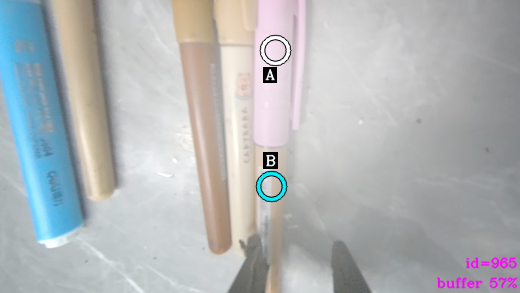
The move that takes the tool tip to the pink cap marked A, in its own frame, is 6 millimetres left, 68 millimetres up and 22 millimetres forward.
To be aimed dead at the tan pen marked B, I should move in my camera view up.
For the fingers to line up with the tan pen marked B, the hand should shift 8 millimetres left.
